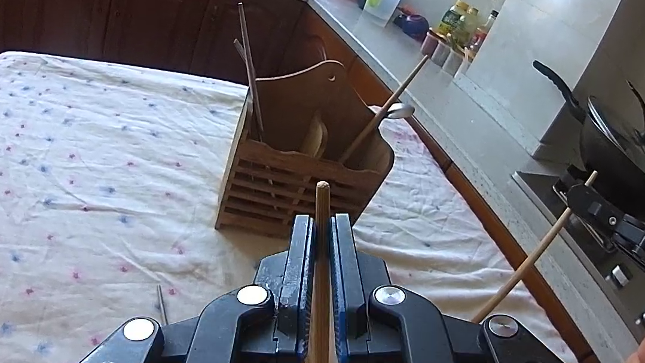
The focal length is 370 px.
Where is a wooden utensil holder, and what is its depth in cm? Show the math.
Pixel: (270, 180)
Opposite edges: (234, 138), (392, 163)
Apparent size = √((392 − 234)² + (163 − 138)²) = 160 px
Actual size ≈ 15.1 cm
Depth = focal length × actual size / apparent size = 370 × 15.1 / 160 = 34.9 cm
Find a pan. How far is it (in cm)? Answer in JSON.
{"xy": [612, 147], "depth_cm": 52.7}
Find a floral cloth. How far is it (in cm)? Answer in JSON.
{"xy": [67, 193], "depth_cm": 30.9}
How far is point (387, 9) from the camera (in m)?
1.343
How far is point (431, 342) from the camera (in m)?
0.062
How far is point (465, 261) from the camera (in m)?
0.471
